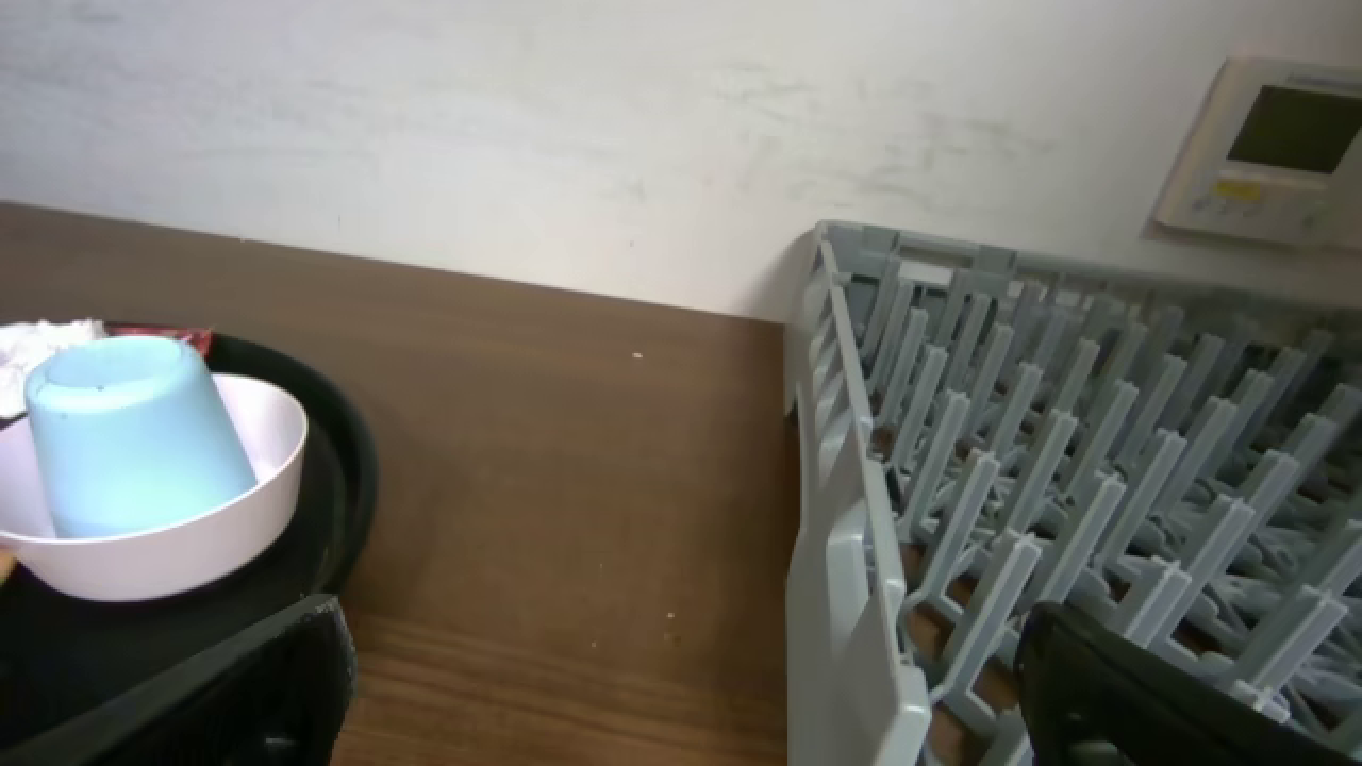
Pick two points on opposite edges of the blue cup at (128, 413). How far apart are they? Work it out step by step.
Real span: about 7.6 cm
Endpoints: (106, 340), (161, 523)
Span in pixels = sqrt((161 - 106)^2 + (523 - 340)^2) = 191 px
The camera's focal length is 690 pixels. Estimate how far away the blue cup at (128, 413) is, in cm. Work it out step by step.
Distance from the camera = focal length * real span / span in pixels = 690 * 7.6 / 191 = 27.5 cm
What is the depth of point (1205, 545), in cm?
29.0
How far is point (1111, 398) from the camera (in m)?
0.380
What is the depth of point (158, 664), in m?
0.263
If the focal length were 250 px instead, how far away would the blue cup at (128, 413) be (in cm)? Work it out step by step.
Distance from the camera = focal length * real span / span in pixels = 250 * 7.6 / 191 = 9.9 cm
